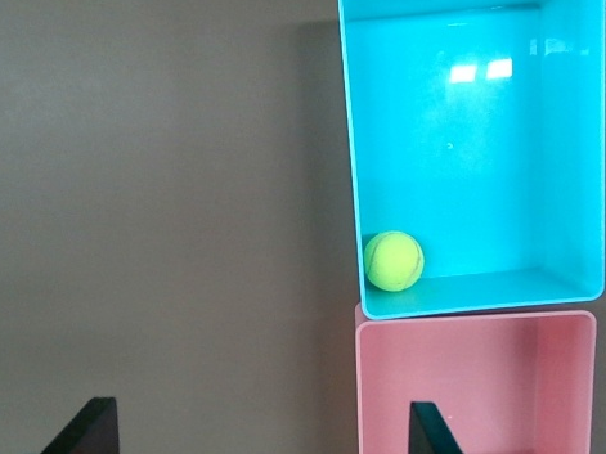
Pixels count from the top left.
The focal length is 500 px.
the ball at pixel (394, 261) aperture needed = 0.064 m
